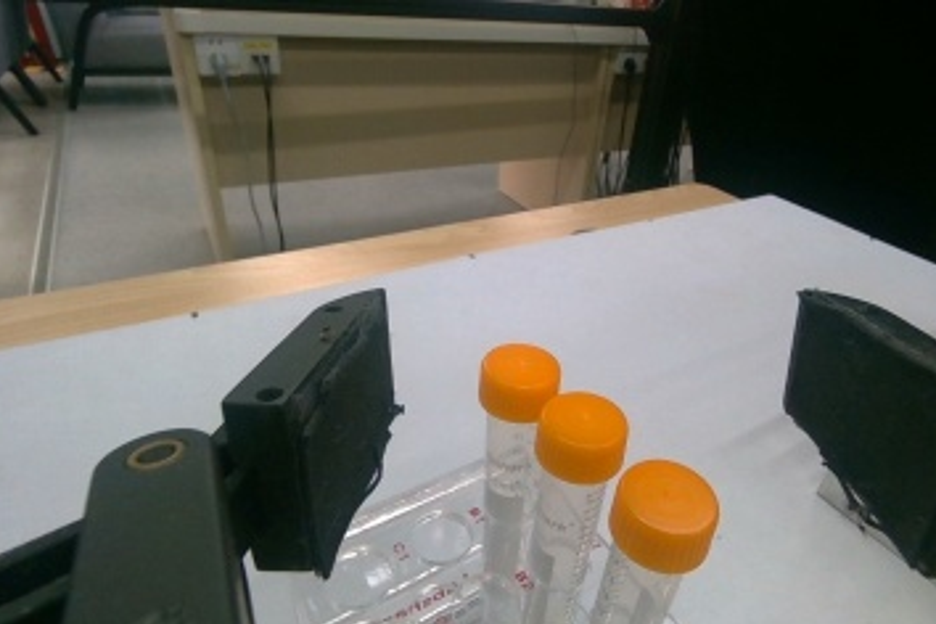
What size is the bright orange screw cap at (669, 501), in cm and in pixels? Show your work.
Real size ≈ 2.1 cm
Endpoints: (647, 568), (681, 465)
Size in the image = sqrt((681 - 647)^2 + (568 - 465)^2) = 108 px
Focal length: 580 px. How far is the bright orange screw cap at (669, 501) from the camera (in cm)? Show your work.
Distance = focal length * real size / size in the image = 580 * 2.1 / 108 = 11.3 cm
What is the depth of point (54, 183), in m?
2.188
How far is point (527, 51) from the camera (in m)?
1.620
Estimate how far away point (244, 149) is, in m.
1.386
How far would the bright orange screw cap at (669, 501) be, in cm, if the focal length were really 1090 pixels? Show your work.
Distance = focal length * real size / size in the image = 1090 * 2.1 / 108 = 21.2 cm
